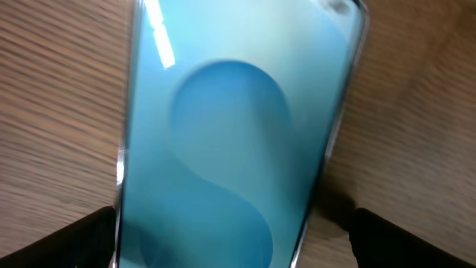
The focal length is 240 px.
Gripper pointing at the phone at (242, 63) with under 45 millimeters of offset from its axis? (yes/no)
no
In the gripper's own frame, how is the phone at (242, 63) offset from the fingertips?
right: 2 millimeters / up: 58 millimeters / forward: 15 millimeters
